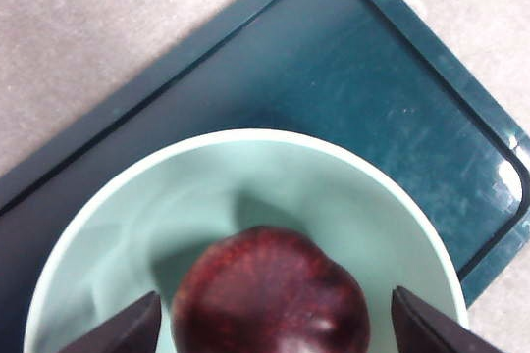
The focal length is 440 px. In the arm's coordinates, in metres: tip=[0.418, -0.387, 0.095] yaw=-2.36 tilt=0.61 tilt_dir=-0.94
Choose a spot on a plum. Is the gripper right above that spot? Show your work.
Plum: at (271, 327)
Spot straight below the gripper: (281, 301)
Error right in the picture ≈ -0.004 m
Error up in the picture ≈ -0.006 m
Picture right, in the arm's axes = (cos(yaw), sin(yaw)) = (cos(-2.36), sin(-2.36)) = (-0.710, -0.704)
Picture up, in the arm's axes = (-sin(yaw), cos(yaw)) = (0.704, -0.710)
Move = error right × picture right + error up × picture up = -0.004 × (-0.710, -0.704) + (-0.006) × (0.704, -0.710) = (-0.001, 0.007) m
Target = tip + move = (0.418, -0.387) + (-0.001, 0.007) = (0.417, -0.380) m
Length of the move = √((-0.001)² + 0.007²) = 0.007 m
Lined up (within 0.02 m)? 0.007 < 0.02, so yes
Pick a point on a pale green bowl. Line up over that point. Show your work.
Pale green bowl: at (252, 170)
Spot straight below the gripper: (281, 301)
Error right in the picture ≈ -0.008 m
Error up in the picture ≈ 0.045 m
Picture right, in the arm's axes = (cos(yaw), sin(yaw)) = (cos(-2.36), sin(-2.36)) = (-0.710, -0.704)
Picture up, in the arm's axes = (-sin(yaw), cos(yaw)) = (0.704, -0.710)
Move = error right × picture right + error up × picture up = -0.008 × (-0.710, -0.704) + 0.045 × (0.704, -0.710) = (0.037, -0.026) m
Target = tip + move = (0.418, -0.387) + (0.037, -0.026) = (0.455, -0.413) m
Length of the move = √(0.037² + (-0.026)²) = 0.045 m
Already lined up (within 0.02 m)? 0.045 ≥ 0.02, so no
